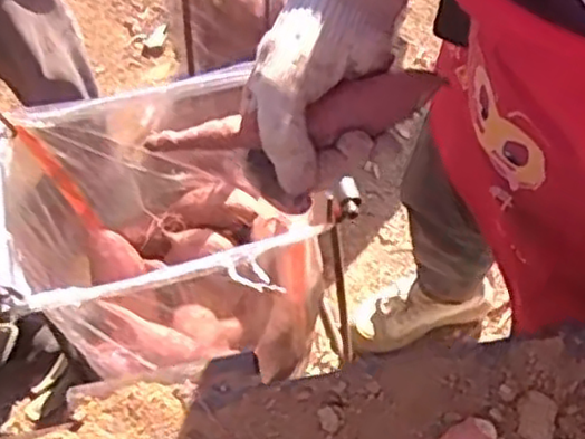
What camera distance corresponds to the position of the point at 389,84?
0.457 meters

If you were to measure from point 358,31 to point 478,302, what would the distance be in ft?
2.964

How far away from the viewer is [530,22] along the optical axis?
0.306m

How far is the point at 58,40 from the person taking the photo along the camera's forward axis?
3.575ft

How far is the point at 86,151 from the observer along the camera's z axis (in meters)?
0.871

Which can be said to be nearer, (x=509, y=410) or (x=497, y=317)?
(x=509, y=410)

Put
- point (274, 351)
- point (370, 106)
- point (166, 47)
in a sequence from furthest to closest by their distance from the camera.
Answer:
point (166, 47) > point (274, 351) > point (370, 106)

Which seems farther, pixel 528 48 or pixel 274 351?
pixel 274 351

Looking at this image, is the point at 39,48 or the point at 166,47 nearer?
the point at 39,48

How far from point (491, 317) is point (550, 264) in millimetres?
729

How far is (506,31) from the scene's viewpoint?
34.5cm

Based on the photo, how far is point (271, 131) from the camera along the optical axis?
17.05 inches

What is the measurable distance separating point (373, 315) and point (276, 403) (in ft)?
2.891

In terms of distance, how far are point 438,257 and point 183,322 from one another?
388 millimetres

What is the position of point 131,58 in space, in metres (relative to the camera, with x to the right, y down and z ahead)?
(-0.321, -0.320, 1.588)

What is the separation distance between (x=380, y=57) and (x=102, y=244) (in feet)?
1.909

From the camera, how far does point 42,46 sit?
104.1 centimetres

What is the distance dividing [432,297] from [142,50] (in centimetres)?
78.8

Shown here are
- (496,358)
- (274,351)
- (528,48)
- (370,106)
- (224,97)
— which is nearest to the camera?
(528,48)

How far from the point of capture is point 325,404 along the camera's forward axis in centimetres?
38.1

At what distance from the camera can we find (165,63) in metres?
1.588

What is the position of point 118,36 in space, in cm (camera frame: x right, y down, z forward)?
(-34.9, -36.9, 160.7)

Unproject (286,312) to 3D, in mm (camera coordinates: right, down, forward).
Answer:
(-7, 103, 878)
